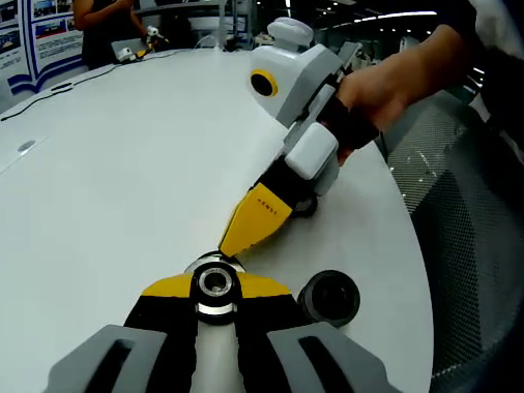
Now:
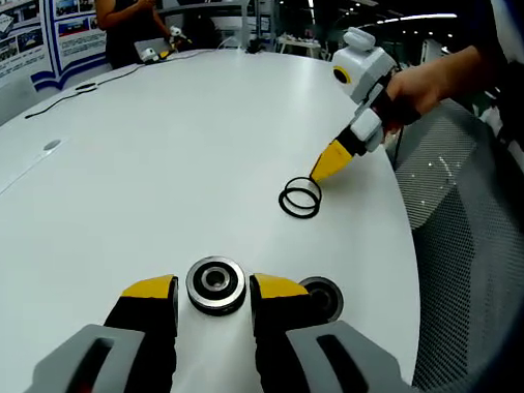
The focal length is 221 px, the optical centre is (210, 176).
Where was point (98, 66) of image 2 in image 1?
[75, 68]
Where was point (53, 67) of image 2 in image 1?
[30, 70]
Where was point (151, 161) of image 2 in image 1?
[131, 157]
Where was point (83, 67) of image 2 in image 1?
[59, 70]
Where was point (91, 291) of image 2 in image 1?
[72, 304]
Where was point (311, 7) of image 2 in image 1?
[288, 7]
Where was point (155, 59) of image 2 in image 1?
[132, 58]
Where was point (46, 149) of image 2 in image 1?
[20, 150]
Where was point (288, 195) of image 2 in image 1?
hidden
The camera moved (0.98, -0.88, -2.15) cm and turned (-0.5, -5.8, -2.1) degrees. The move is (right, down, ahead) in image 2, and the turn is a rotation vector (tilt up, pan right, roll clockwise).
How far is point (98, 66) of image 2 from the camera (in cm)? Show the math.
Same point in image 1: (75, 68)
Lens distortion: too large to triangulate
Depth ≈ 197.6 cm
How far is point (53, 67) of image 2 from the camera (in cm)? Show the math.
Same point in image 1: (30, 70)
Lens distortion: too large to triangulate
Depth ≈ 149.6 cm
